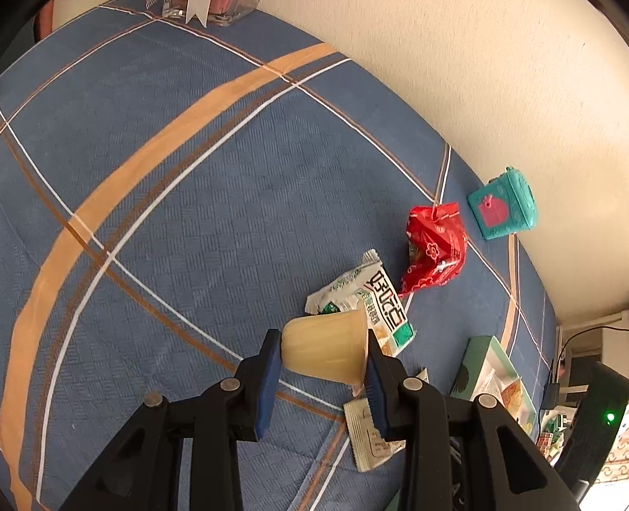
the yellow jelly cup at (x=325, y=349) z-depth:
10.0 cm
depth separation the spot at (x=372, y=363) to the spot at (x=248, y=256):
6.9 cm
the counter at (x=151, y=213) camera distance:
13.7 cm
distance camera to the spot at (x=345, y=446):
14.9 cm
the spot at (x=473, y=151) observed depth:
35.0 cm
